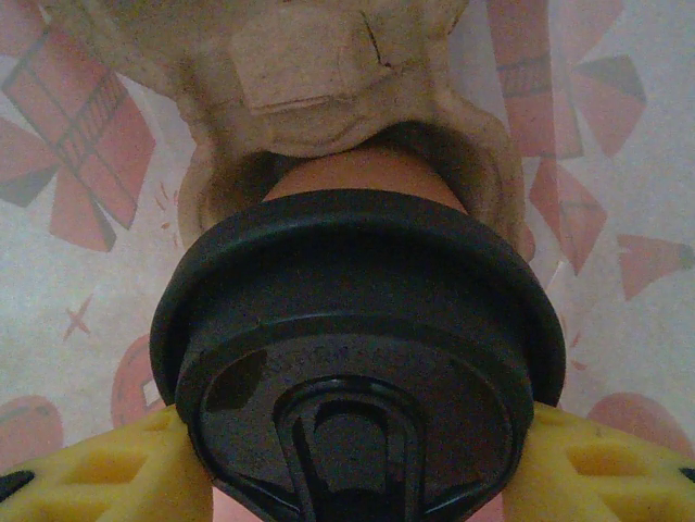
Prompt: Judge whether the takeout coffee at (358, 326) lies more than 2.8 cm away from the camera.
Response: yes

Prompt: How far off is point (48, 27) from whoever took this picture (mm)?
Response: around 129 mm

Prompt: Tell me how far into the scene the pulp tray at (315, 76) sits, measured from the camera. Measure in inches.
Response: around 3.9 in

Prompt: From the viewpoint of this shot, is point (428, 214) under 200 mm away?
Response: yes

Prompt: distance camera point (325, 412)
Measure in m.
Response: around 0.073 m

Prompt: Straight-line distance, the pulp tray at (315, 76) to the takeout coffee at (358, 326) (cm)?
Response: around 6.5 cm

